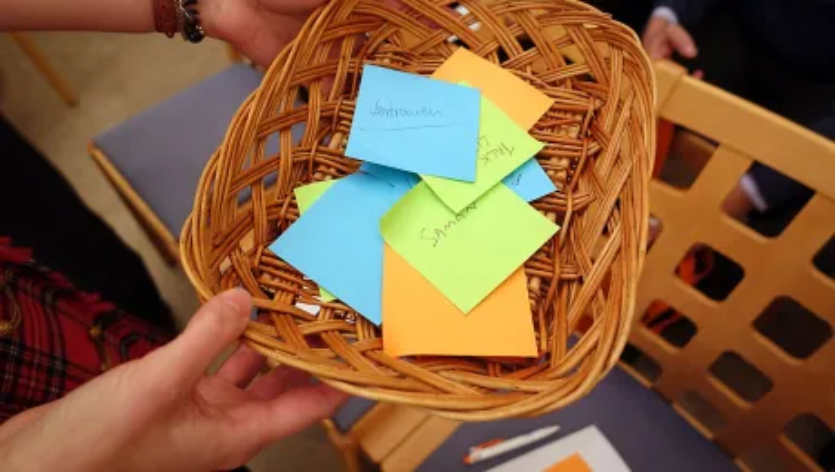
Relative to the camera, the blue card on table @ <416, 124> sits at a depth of 42 centimetres.
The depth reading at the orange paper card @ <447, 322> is 36 centimetres.
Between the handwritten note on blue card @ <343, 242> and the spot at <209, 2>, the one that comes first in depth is the handwritten note on blue card @ <343, 242>.
